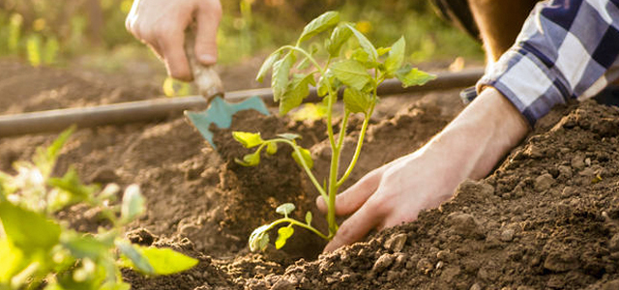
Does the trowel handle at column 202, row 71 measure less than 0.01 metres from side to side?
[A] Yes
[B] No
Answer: B
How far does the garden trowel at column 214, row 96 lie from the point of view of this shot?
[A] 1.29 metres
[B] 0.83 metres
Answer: A
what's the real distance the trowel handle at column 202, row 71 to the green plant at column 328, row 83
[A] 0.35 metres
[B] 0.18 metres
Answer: A
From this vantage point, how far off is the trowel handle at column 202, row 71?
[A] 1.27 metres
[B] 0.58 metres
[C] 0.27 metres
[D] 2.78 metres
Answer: A
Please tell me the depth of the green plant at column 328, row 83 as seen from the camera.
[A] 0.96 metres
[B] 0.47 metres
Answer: A
